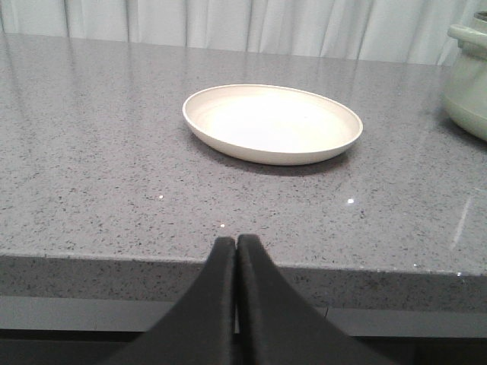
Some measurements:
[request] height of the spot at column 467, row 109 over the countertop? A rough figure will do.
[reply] approximately 4 centimetres
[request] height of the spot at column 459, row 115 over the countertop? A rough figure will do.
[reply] approximately 3 centimetres
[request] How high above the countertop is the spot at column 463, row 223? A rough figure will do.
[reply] approximately 0 centimetres
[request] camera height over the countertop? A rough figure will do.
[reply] approximately 18 centimetres
